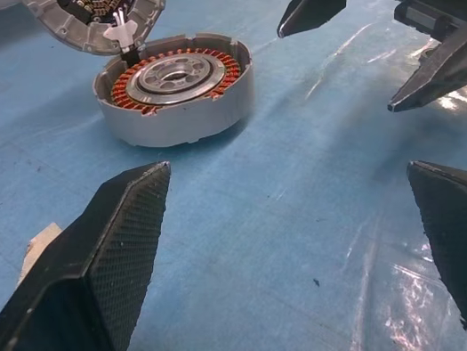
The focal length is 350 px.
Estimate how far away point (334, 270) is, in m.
0.149
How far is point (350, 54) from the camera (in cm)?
29.8
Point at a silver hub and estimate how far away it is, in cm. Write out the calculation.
Pixel: (173, 79)
Endpoints: (127, 91), (225, 67)
Size in the image = sqrt((225 - 127)**2 + (91 - 67)**2) = 101 px
True size ~ 6.1 cm
Distance from the camera = focal length * true size / size in the image = 350 * 6.1 / 101 = 21.1 cm
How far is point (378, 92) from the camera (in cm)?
24.9
